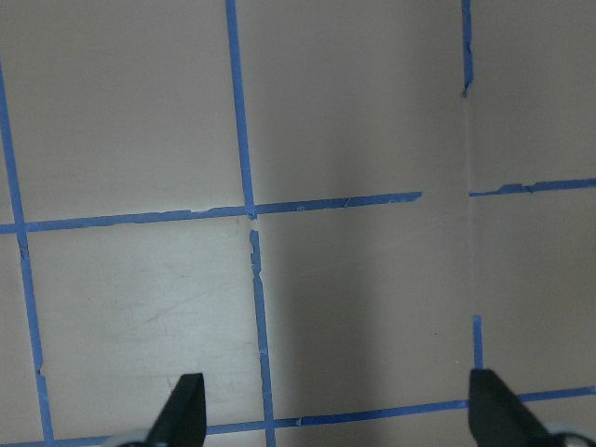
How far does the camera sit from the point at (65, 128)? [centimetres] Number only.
44.1
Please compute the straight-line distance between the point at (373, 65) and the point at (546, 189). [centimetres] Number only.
23.4
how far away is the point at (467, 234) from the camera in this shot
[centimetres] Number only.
47.5
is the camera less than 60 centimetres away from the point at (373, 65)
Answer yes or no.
Yes.
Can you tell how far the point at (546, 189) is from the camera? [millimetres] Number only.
476
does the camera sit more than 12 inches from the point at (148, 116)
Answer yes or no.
Yes.
